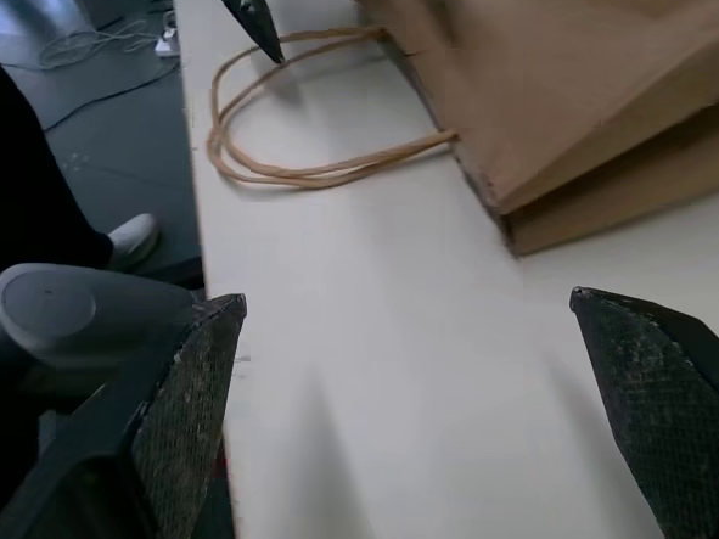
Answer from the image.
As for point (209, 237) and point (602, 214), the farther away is point (209, 237).
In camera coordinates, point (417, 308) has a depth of 16.7 centimeters.
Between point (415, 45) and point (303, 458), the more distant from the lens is point (415, 45).
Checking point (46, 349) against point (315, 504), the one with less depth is point (315, 504).
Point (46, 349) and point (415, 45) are 28.3 centimeters apart.
